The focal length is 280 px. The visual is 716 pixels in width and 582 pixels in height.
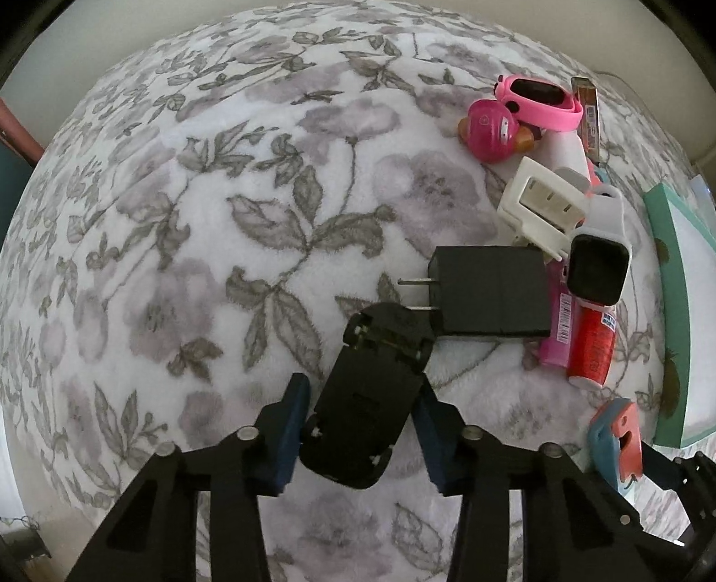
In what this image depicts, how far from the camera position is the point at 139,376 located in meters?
0.123

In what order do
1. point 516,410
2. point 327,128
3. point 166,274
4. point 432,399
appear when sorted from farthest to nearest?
point 327,128
point 166,274
point 516,410
point 432,399

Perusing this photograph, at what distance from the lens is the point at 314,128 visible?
161mm

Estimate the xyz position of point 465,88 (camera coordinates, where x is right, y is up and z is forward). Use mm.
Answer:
(87, 167, 173)

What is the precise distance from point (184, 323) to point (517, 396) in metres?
0.178

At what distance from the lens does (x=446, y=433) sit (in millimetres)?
77

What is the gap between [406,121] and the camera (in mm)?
162

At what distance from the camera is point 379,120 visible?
0.532 feet

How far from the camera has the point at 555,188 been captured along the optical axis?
11.3 centimetres

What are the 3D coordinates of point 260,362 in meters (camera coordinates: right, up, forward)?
(-0.046, -0.034, 0.125)

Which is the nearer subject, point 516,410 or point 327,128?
point 516,410

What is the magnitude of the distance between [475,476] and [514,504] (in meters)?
0.099

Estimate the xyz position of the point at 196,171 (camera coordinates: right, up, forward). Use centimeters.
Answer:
(-10.8, 8.2, 15.5)

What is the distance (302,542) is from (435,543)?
0.229 ft

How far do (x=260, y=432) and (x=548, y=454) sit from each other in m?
0.090

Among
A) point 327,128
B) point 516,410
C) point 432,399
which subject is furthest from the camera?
point 327,128

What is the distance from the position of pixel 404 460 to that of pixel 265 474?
0.245 ft

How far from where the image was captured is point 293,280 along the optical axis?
0.135 meters

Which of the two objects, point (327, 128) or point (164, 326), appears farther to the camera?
point (327, 128)

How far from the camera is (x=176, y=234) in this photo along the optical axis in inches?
5.65

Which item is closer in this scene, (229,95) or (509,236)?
(509,236)

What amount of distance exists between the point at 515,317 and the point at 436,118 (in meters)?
0.144

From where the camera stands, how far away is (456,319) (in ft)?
0.345
